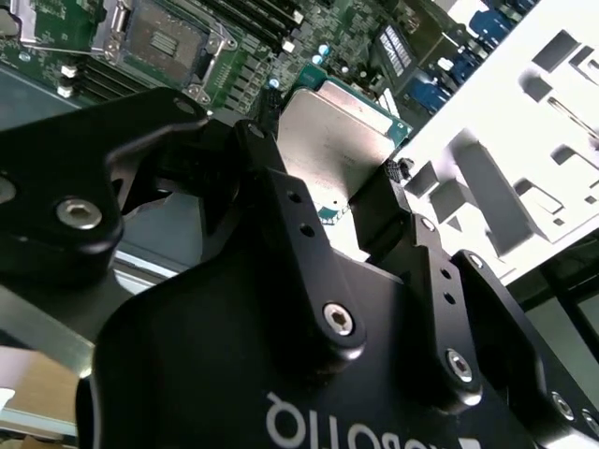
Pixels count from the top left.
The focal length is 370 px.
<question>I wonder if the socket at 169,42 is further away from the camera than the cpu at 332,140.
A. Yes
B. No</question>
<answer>A. Yes</answer>
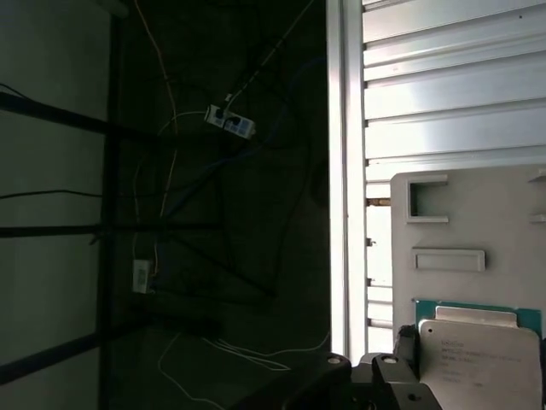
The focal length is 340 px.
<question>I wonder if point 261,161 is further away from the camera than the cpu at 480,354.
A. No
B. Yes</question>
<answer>B. Yes</answer>
